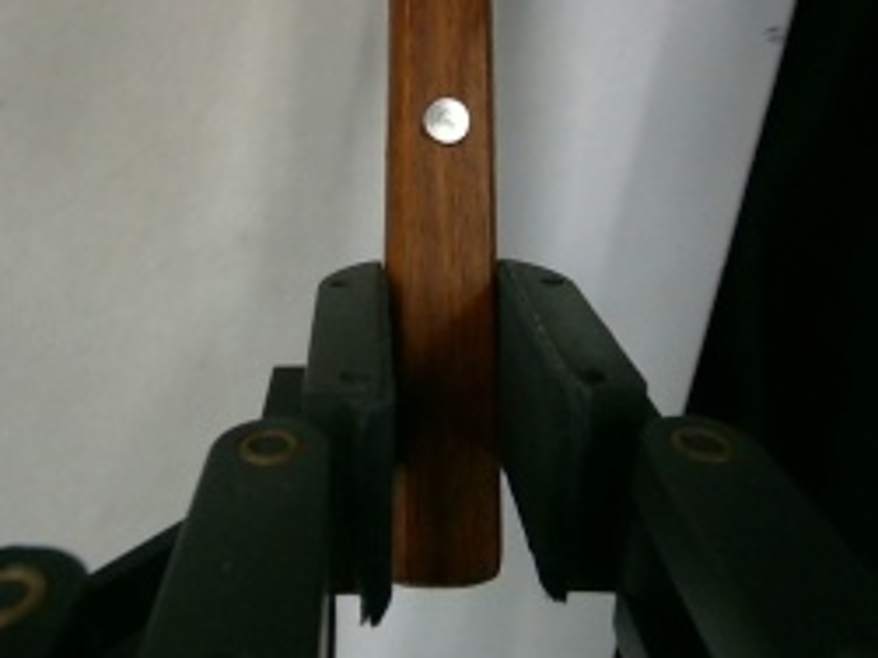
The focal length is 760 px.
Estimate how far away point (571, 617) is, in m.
0.140
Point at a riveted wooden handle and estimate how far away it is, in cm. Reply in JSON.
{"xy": [442, 187], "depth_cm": 9.0}
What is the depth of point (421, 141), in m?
0.090
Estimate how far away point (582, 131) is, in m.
0.142
